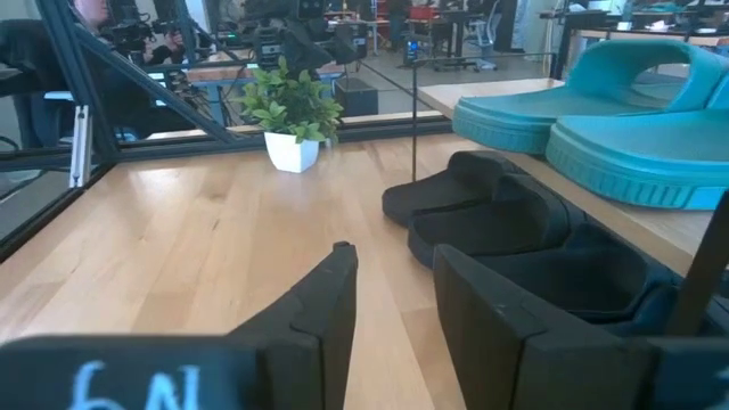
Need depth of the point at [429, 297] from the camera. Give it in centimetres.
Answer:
The point at [429, 297] appears at a camera distance of 35.6 cm.
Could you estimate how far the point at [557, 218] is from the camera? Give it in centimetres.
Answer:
The point at [557, 218] lies at roughly 36.5 cm from the camera.
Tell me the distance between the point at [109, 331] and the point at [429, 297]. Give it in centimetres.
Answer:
The 3D distance between the point at [109, 331] and the point at [429, 297] comes to 29.1 cm.
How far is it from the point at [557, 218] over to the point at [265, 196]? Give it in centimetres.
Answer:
The segment joining the point at [557, 218] and the point at [265, 196] has a length of 38.7 cm.
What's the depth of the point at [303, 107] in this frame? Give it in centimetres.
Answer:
From where the picture was taken, the point at [303, 107] is about 57.1 cm away.
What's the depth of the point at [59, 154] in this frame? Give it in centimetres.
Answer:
Along the camera's viewing axis, the point at [59, 154] is 66.9 cm out.
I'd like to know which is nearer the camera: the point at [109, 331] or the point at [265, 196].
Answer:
Comparing the point at [109, 331] with the point at [265, 196], the nearer to the camera is the point at [109, 331].
